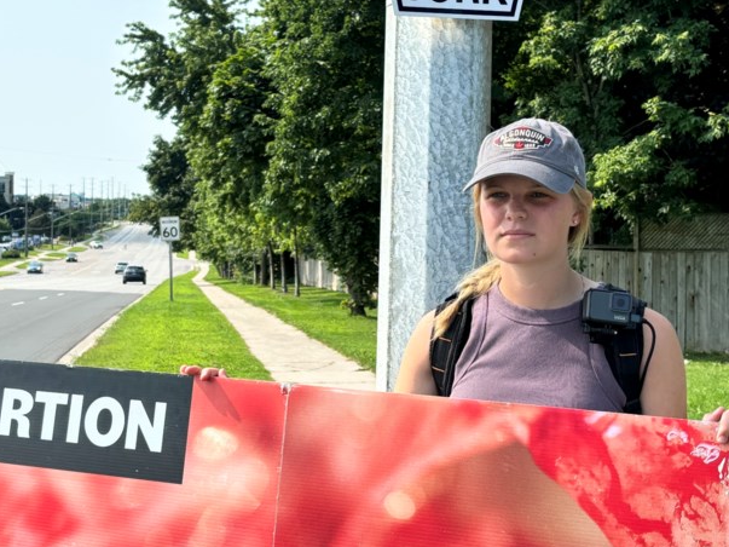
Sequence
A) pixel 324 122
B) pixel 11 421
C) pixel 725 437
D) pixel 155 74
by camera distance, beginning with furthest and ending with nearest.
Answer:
1. pixel 155 74
2. pixel 324 122
3. pixel 11 421
4. pixel 725 437

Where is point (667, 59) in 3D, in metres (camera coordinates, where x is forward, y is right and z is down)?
(17.19, 5.32, -3.74)

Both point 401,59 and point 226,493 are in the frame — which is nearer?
point 226,493

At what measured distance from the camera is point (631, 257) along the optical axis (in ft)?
63.4

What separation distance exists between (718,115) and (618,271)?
396cm

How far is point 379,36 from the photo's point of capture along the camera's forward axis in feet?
69.8

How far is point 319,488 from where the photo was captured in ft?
8.26

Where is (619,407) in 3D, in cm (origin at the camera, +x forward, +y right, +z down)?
(247, 64, 33)

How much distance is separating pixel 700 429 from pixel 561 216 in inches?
24.8

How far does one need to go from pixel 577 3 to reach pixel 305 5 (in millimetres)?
5934

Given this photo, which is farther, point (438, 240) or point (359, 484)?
point (438, 240)

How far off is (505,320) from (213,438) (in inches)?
33.0

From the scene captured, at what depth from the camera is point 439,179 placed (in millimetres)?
3194

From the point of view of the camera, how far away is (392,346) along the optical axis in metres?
3.28

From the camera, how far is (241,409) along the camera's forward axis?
2.64 meters

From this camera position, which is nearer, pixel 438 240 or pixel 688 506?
pixel 688 506

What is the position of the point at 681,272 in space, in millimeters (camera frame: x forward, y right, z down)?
(18679, 6003, -13)

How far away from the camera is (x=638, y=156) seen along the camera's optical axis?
56.3ft

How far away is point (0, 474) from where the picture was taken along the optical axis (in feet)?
9.00

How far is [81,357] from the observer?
647 inches

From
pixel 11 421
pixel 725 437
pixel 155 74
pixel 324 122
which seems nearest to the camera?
pixel 725 437

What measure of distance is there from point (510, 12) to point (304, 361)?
42.2 ft

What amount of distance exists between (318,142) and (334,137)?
0.37 meters
